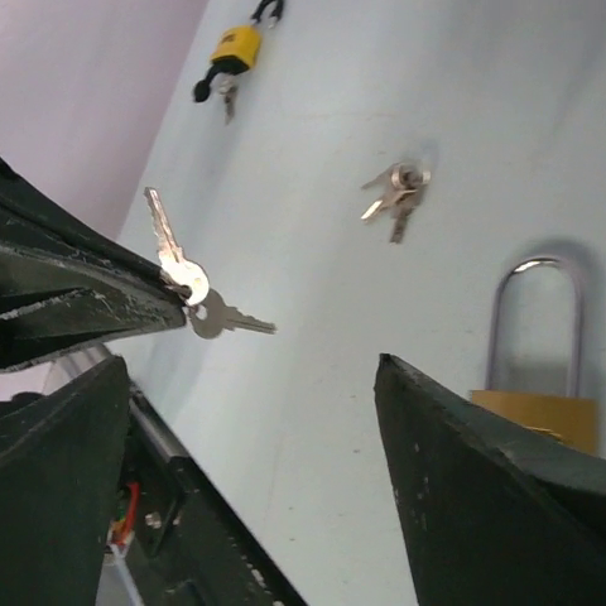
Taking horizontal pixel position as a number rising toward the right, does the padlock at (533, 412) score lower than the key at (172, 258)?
no
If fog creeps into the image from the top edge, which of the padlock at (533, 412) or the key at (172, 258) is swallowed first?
the key
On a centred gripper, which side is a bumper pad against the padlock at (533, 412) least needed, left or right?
left
